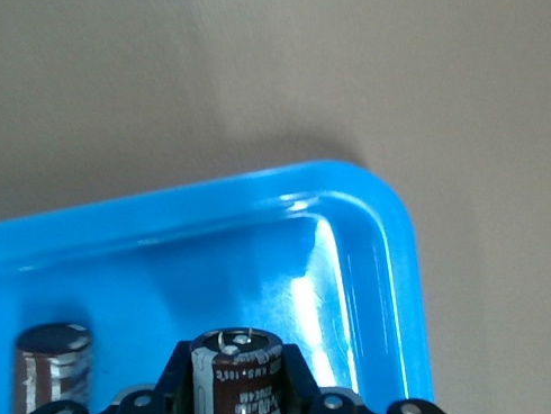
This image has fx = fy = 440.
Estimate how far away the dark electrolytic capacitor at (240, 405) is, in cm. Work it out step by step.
Real size ≈ 2.7 cm
Edge pixels: (195, 405), (280, 405)
Apparent size = 280 − 195 = 85 px
Depth = focal length × real size ÷ apparent size = 440 × 2.7 ÷ 85 = 14.0 cm
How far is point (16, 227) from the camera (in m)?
0.15
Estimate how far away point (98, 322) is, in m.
0.19
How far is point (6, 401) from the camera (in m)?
0.19
